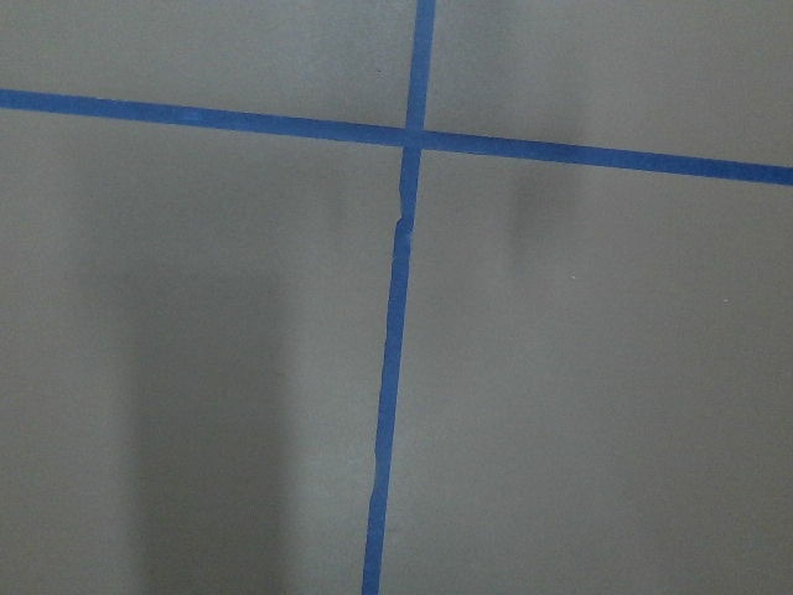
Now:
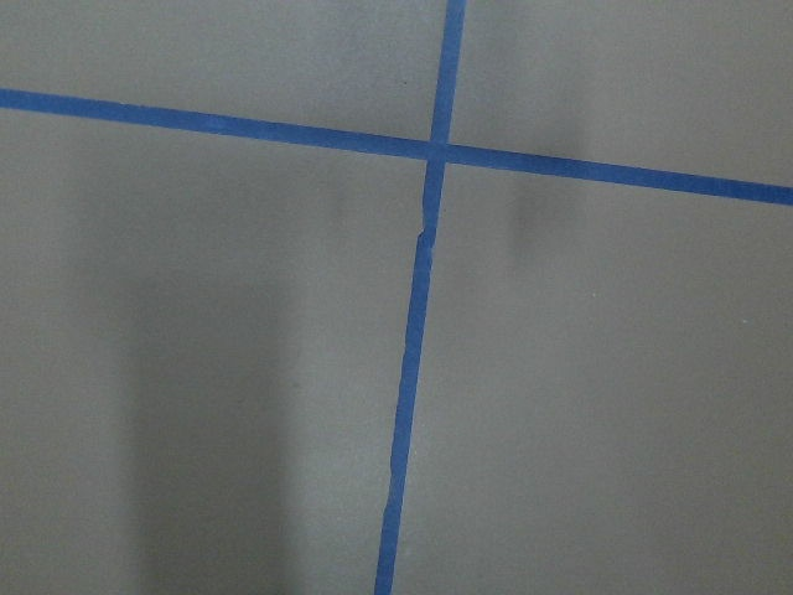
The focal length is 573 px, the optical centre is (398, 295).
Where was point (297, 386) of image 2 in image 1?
[280, 376]
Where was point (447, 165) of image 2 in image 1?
[424, 151]
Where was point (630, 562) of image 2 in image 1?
[617, 545]
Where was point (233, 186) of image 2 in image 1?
[210, 178]
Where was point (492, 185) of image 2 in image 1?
[469, 170]
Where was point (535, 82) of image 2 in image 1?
[510, 66]
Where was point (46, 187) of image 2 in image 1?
[25, 184]
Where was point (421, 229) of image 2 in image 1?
[399, 216]
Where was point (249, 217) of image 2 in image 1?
[227, 209]
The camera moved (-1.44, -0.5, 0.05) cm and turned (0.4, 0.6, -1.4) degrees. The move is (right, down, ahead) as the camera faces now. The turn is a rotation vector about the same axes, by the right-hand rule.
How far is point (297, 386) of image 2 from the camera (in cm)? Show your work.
Match in image 1: (280, 376)
Lens distortion: small
Corrected for the turn = (280, 376) rotated by (-0.4, -0.6, 1.4) degrees = (272, 377)
Parallax in x = 272 − 297 = -25 px
Pixels from centre = 272 − 398 = -126 px
Depth = (focal length × move right − pixels from centre × move ahead) ÷ parallax = (573 × (-1.44) − (-126) × 0.05) ÷ (-25) = (-825.12 − (-6.3)) ÷ (-25) = -818.82 ÷ (-25) = 32.8 cm
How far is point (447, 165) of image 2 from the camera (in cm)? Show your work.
Match in image 1: (424, 151)
Lens distortion: small
Corrected for the turn = (424, 151) rotated by (-0.4, -0.6, 1.4) degrees = (421, 156)
Parallax in x = 421 − 447 = -26 px
Pixels from centre = 421 − 398 = 23 px
Depth = (focal length × move right − pixels from centre × move ahead) ÷ parallax = (573 × (-1.44) − 23 × 0.05) ÷ (-26) = (-825.12 − 1.15) ÷ (-26) = -826.27 ÷ (-26) = 31.8 cm
